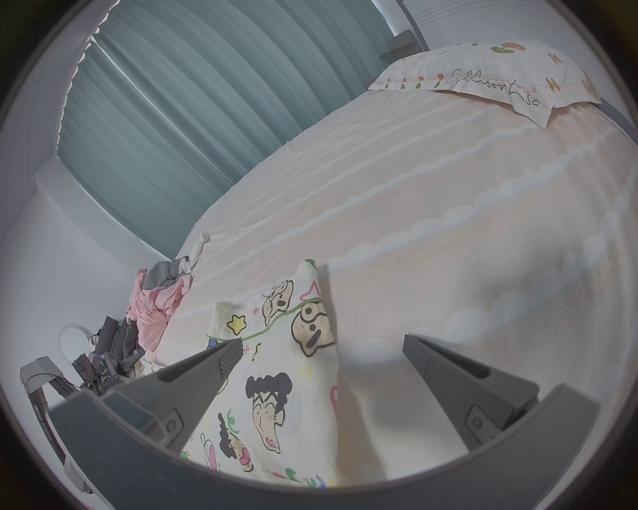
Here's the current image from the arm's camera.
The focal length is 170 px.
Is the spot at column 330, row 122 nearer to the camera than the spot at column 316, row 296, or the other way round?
The nearer one is the spot at column 316, row 296.

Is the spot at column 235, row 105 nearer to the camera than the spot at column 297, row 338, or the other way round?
The nearer one is the spot at column 297, row 338.

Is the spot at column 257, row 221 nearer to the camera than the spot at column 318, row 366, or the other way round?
The nearer one is the spot at column 318, row 366.

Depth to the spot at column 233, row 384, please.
12.5 cm, roughly.

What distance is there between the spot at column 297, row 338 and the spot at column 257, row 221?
Straight line: 27.3 cm.

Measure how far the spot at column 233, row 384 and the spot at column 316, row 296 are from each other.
About 11.7 cm.

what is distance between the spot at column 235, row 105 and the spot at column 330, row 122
Roughly 86.7 cm in a straight line.

